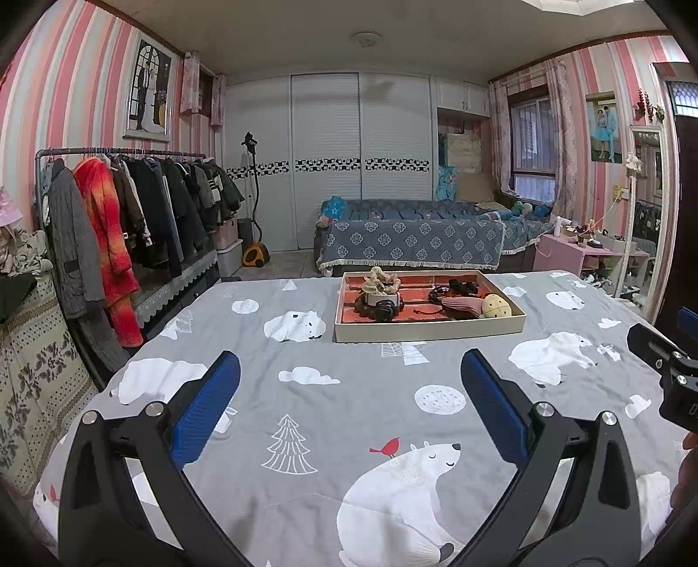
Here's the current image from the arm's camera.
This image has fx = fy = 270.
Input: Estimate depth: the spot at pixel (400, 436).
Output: 0.25m
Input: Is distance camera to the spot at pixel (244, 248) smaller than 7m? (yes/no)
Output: yes
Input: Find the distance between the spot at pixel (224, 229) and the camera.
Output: 2.73m
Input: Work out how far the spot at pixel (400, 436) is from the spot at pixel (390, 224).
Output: 1.56m
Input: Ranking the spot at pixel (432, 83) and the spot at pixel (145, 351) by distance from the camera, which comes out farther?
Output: the spot at pixel (432, 83)
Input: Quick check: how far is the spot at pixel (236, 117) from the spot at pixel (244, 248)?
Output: 1.90m
